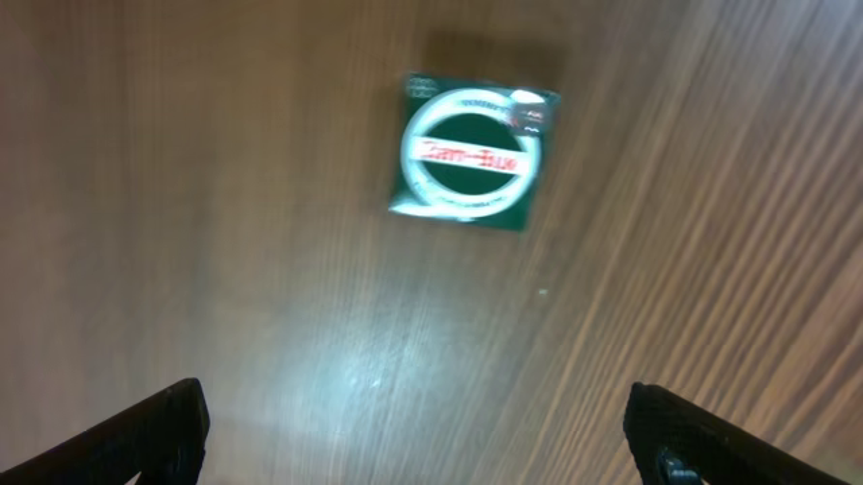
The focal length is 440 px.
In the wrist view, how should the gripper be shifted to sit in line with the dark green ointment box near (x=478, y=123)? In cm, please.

2 cm right, then 4 cm up

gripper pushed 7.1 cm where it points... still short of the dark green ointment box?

Yes

